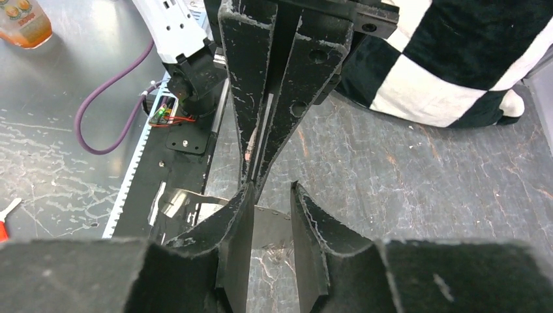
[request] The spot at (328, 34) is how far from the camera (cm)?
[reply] 10.5 cm
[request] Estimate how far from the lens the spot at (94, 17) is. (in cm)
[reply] 59.2 cm
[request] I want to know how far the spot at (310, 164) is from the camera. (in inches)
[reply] 20.3 in
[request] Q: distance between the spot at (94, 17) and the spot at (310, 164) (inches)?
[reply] 21.6 in
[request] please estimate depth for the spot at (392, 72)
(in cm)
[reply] 49.7 cm
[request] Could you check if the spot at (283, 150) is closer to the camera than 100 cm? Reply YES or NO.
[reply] YES
